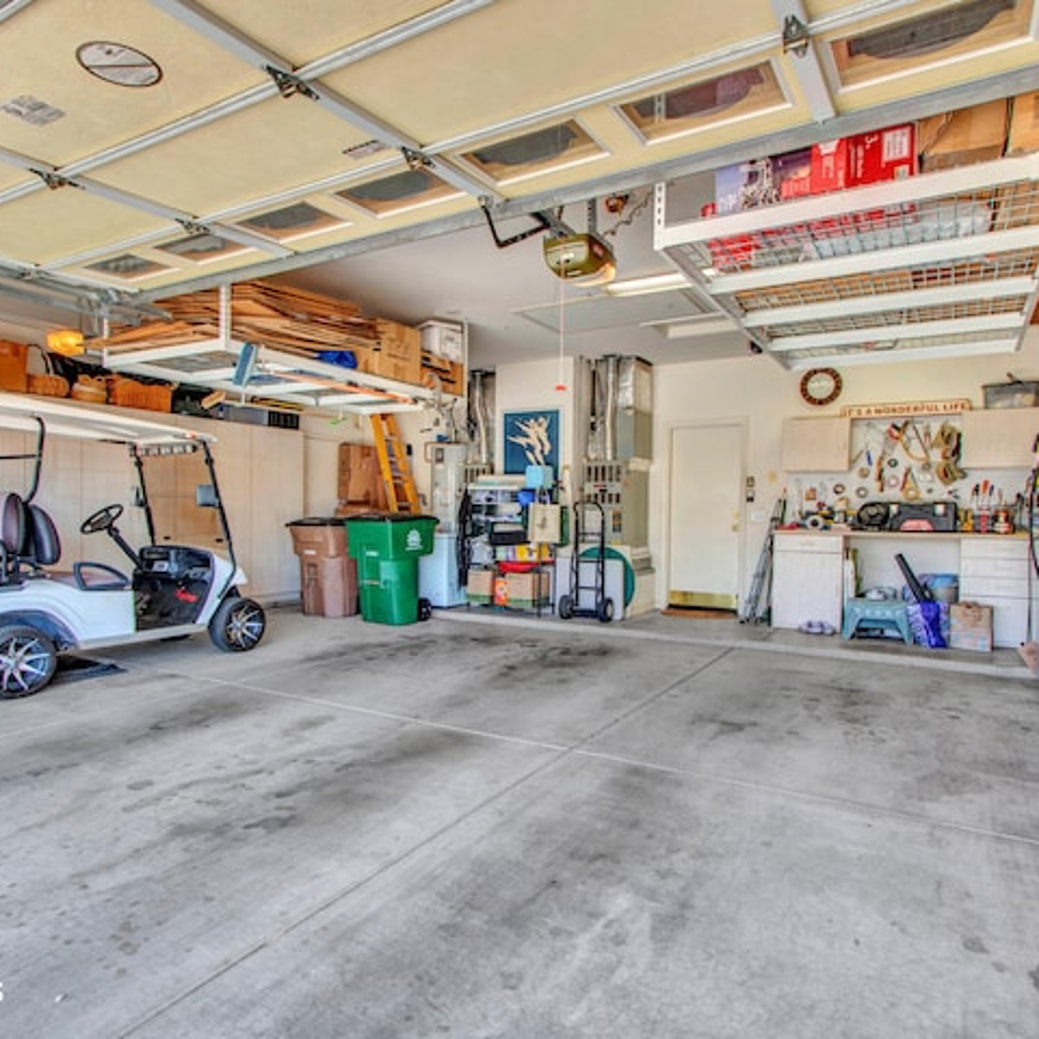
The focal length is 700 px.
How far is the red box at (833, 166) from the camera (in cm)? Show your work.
Edge pixels: (830, 141), (830, 192)
Real span ≈ 20.8 cm
Span in the image = 192 - 141 = 51 px
Depth = focal length * real span / span in the image = 700 * 20.8 / 51 = 285.5 cm
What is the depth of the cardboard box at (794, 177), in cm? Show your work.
Edge pixels: (792, 151), (792, 199)
Real span ≈ 20.0 cm
Span in the image = 199 - 151 = 48 px
Depth = focal length * real span / span in the image = 700 * 20.0 / 48 = 291.7 cm
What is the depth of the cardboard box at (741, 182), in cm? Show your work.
Edge pixels: (713, 194), (774, 181)
Real span ≈ 27.0 cm
Span in the image = sqrt((774 - 713)^2 + (194 - 181)^2) = 62 px
Depth = focal length * real span / span in the image = 700 * 27.0 / 62 = 304.8 cm
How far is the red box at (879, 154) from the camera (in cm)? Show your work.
Edge pixels: (849, 152), (917, 152)
Real span ≈ 26.7 cm
Span in the image = 917 - 849 = 68 px
Depth = focal length * real span / span in the image = 700 * 26.7 / 68 = 274.9 cm
